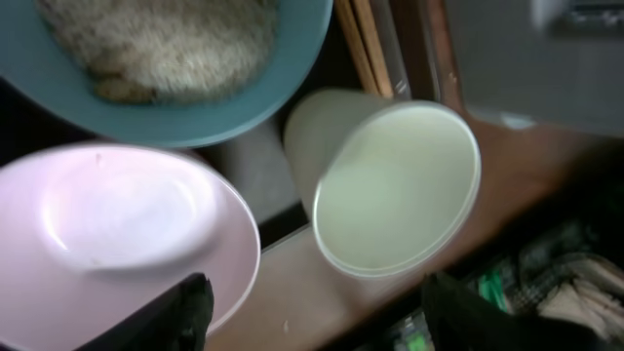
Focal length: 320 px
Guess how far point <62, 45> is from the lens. Approximately 0.120 m.
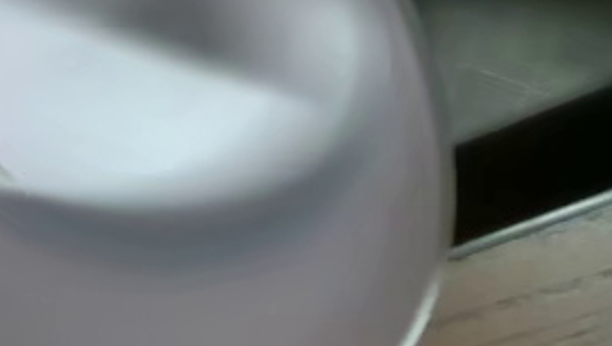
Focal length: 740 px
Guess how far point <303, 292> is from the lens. Approximately 0.128 m.
